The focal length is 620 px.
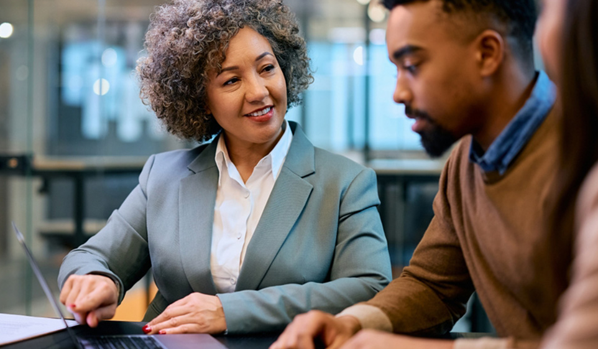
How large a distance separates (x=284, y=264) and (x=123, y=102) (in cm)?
345

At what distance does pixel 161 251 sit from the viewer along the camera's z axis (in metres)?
1.52

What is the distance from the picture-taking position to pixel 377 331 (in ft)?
3.23

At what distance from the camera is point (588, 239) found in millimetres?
591

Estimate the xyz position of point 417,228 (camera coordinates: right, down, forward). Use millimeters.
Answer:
(771, 348, 4065)

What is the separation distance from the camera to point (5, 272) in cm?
373

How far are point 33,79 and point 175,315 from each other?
119 inches

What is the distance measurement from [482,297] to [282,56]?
35.2 inches

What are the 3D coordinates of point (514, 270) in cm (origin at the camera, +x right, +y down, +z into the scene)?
(35, 15, 101)

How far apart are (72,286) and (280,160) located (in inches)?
23.9

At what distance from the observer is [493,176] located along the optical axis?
1032 mm

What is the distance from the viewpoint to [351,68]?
13.4 ft

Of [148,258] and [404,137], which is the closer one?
[148,258]

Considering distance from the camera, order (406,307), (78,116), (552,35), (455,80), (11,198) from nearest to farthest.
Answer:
(552,35) < (455,80) < (406,307) < (11,198) < (78,116)

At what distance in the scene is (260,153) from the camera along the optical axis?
1.66 meters

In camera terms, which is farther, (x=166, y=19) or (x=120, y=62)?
(x=120, y=62)

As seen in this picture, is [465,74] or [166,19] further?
[166,19]

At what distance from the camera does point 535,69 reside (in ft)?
3.45

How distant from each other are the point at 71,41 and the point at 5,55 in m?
0.64

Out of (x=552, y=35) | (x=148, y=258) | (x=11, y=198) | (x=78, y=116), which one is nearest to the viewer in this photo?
(x=552, y=35)

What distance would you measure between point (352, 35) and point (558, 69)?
348 centimetres

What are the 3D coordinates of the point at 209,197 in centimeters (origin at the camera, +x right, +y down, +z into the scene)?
(-23, 6, 157)

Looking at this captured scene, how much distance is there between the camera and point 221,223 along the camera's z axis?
1.56 m
